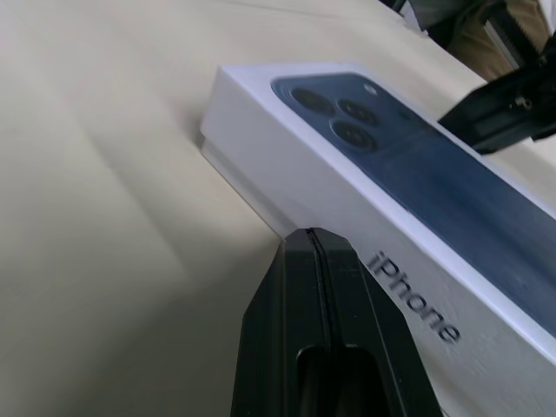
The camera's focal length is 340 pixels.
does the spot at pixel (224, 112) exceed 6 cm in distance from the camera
Yes
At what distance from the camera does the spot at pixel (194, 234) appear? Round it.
~11 cm
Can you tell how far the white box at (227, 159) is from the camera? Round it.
~12 cm
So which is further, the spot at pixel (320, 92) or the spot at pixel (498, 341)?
The spot at pixel (320, 92)
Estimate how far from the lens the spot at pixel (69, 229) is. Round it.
~9 cm
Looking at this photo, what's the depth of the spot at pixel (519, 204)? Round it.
~13 cm
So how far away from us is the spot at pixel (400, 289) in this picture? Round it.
~9 cm
